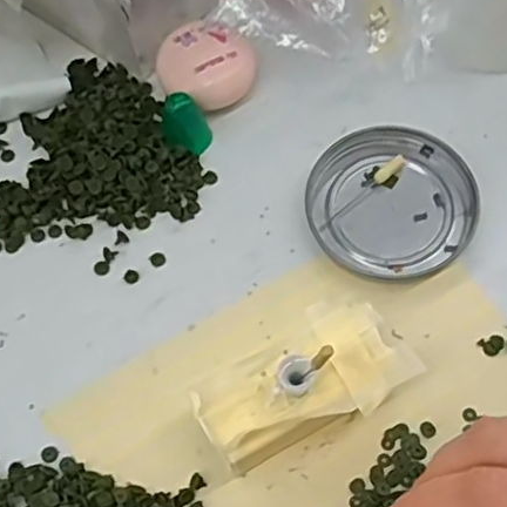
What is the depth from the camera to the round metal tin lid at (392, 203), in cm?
33.3
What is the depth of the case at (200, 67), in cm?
34.8
